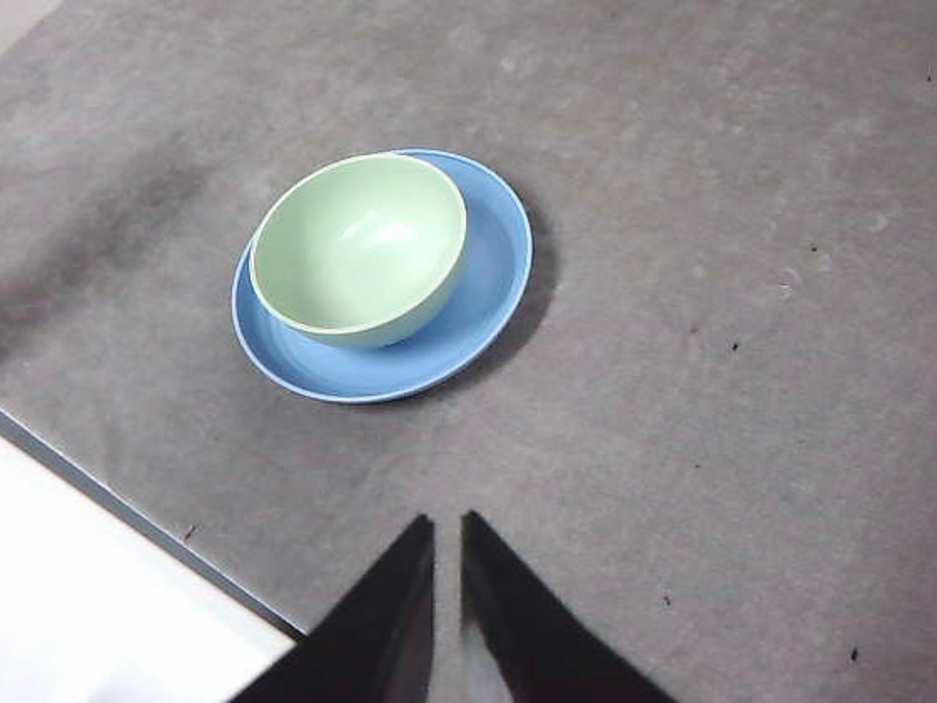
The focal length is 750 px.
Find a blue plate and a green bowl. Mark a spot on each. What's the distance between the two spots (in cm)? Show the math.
Blue plate: pixel (318, 369), depth: about 47.2 cm
Green bowl: pixel (358, 251), depth: about 50.5 cm
Offset in the image plane: about 8.2 cm
Depth offset = 50.5 - 47.2 = 3.3 cm
Distance = sqrt(offset in the image plane^2 + depth offset^2) = sqrt(8.2^2 + 3.3^2) = 8.8 cm
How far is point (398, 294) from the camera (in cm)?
48.3
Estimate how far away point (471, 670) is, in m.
0.11
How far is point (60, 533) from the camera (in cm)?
45.7
